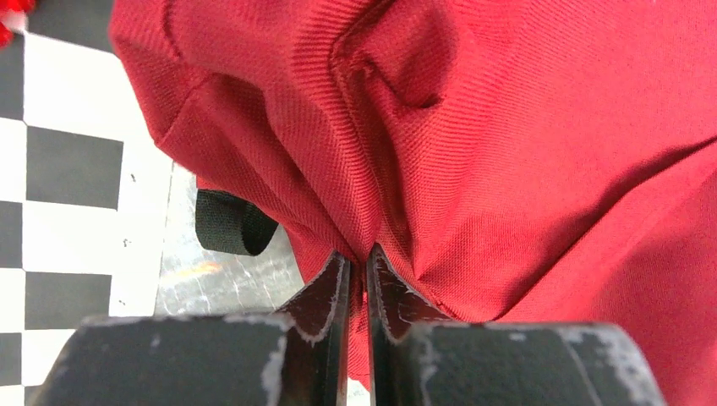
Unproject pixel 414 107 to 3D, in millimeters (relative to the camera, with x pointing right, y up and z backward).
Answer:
(16, 31, -116)

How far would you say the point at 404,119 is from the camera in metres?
0.115

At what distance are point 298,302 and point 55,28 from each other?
15.9 cm

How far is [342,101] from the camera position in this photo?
0.104m

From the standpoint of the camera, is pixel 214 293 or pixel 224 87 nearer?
pixel 224 87

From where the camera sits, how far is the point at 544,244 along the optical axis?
0.654ft

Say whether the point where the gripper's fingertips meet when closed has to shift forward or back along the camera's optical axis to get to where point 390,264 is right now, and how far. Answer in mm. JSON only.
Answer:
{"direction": "back", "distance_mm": 34}

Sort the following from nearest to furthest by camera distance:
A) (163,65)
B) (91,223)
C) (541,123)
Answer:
(163,65)
(541,123)
(91,223)

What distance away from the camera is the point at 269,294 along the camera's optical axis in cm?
23.3

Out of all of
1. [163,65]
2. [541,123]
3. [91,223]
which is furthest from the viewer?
[91,223]

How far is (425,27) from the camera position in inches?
4.17

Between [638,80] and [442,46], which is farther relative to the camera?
[638,80]

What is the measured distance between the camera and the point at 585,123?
0.175 meters

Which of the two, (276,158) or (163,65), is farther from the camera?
(276,158)

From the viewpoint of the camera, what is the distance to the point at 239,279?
0.221m

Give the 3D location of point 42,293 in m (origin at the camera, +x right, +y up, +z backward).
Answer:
(-0.165, -0.046, -0.186)

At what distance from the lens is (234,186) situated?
0.433ft

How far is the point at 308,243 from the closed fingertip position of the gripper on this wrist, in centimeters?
2.1

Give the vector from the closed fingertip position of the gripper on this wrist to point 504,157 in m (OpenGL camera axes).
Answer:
(0.064, 0.039, -0.012)

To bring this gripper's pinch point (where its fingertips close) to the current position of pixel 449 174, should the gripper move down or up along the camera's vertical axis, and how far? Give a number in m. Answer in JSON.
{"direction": "up", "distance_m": 0.029}

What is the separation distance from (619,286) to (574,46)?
157 millimetres

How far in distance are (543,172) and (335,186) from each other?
4.57 inches

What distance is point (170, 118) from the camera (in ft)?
0.377

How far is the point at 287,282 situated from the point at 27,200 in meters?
0.136

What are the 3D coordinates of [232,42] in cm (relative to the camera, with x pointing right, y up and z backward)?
(-3.4, 4.1, -9.2)

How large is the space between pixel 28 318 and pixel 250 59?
7.79 inches

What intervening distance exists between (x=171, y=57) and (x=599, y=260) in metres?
0.239
